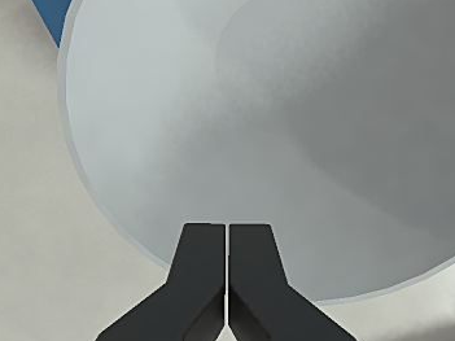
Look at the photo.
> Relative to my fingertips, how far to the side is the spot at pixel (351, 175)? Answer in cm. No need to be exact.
6 centimetres to the right
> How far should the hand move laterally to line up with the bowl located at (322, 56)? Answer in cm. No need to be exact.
4 centimetres to the right
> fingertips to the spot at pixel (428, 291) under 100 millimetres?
Nope
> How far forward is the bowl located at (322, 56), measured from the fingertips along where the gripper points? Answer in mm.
Approximately 108 millimetres
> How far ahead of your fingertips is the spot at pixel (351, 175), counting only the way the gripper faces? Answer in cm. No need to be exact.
Approximately 10 centimetres
